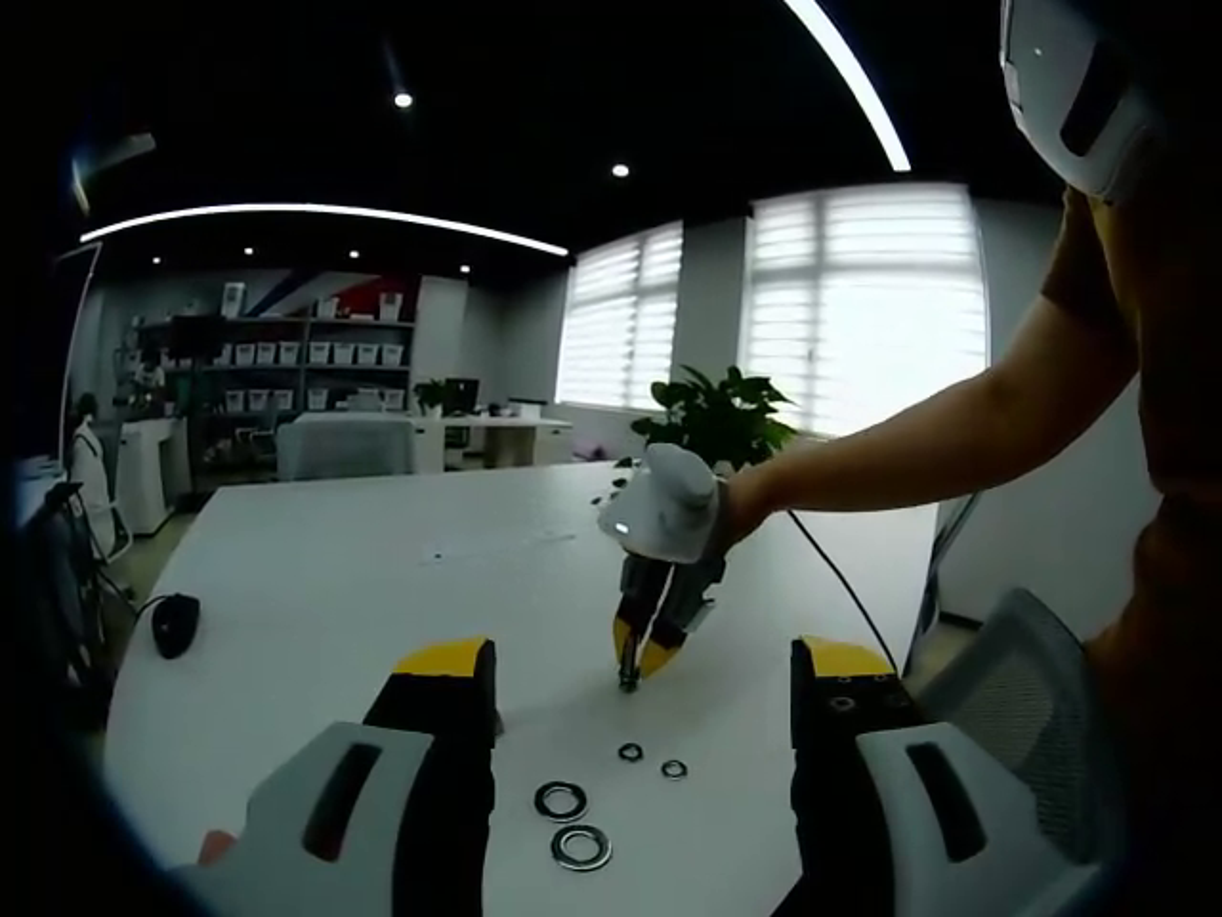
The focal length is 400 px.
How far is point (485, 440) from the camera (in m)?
3.096
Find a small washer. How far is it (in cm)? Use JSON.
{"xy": [548, 788], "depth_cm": 20.4}
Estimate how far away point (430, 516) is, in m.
0.717
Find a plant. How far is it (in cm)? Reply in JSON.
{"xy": [722, 421], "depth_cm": 97.3}
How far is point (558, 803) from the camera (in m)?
0.192
